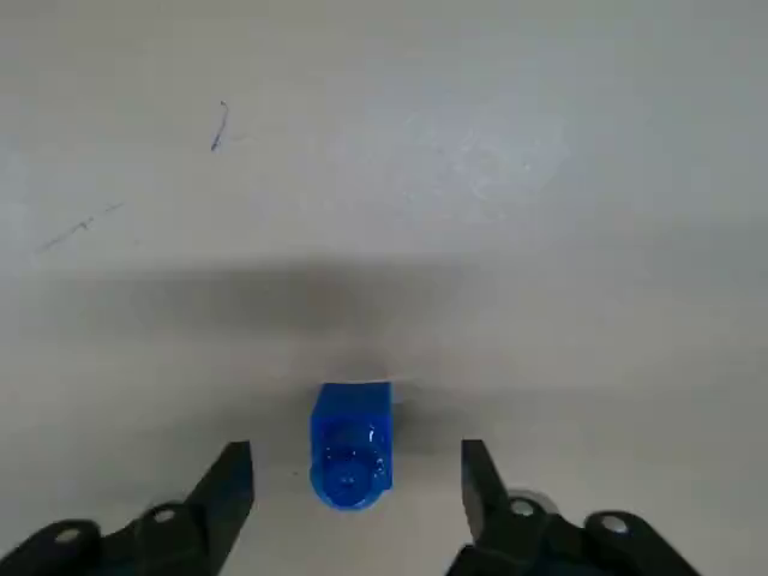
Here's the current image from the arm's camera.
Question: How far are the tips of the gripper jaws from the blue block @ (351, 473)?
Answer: approximately 0.3 inches

